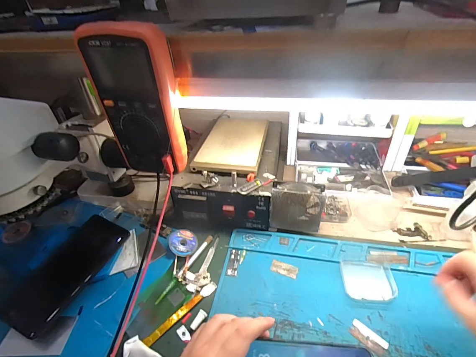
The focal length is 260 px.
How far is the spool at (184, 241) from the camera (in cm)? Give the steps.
Edges: (168, 243), (198, 243)
Actual span ≈ 4.9 cm
Span in pixels = 198 - 168 = 30 px
Depth = focal length · actual span / span in pixels = 260 · 4.9 / 30 = 42.5 cm
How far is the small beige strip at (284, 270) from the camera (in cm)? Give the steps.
Edges: (271, 264), (297, 273)
Actual span ≈ 4.1 cm
Span in pixels = √((297 - 271)² + (273 - 264)²) = 28 px
Depth = focal length · actual span / span in pixels = 260 · 4.1 / 28 = 38.1 cm
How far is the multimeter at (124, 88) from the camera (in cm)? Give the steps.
Edges: (120, 21), (175, 173)
Actual span ≈ 19.2 cm
Span in pixels = √((175 - 120)² + (173 - 21)²) = 162 px
Depth = focal length · actual span / span in pixels = 260 · 19.2 / 162 = 30.8 cm
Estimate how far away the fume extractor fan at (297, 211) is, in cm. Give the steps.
Edges: (270, 207), (324, 207)
Actual span ≈ 8.8 cm
Span in pixels = 324 - 270 = 54 px
Depth = focal length · actual span / span in pixels = 260 · 8.8 / 54 = 42.4 cm
